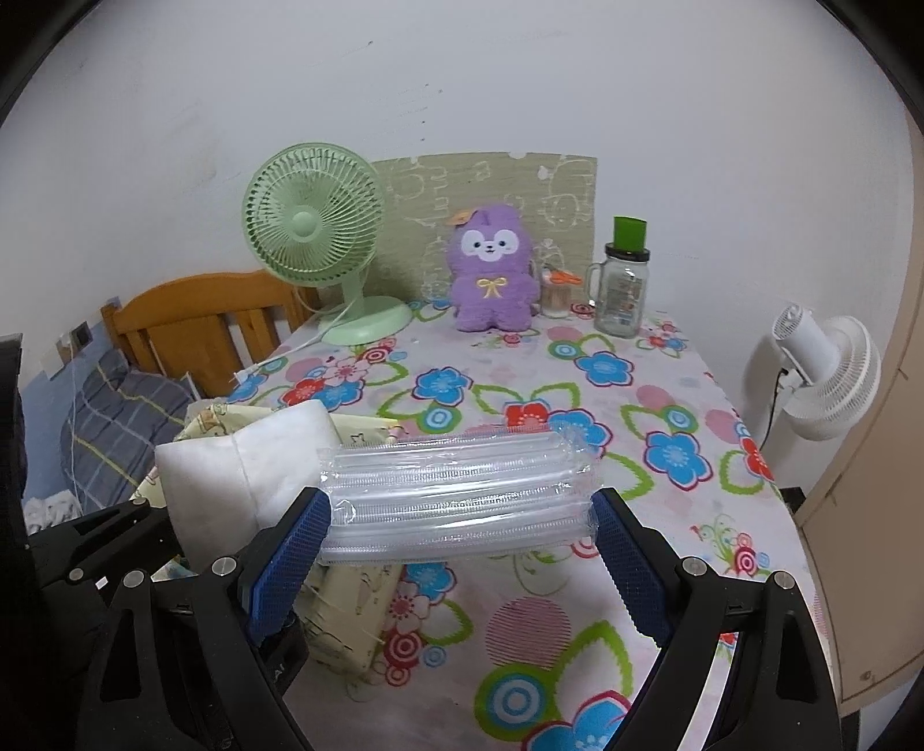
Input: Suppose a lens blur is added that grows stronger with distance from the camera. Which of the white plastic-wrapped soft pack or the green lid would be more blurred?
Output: the green lid
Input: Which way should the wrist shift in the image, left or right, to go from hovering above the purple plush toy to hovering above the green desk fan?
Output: left
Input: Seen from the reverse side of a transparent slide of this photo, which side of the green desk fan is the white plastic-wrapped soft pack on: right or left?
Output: left
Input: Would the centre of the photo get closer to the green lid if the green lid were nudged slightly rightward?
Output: no
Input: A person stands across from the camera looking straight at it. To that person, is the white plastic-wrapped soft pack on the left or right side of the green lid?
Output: right
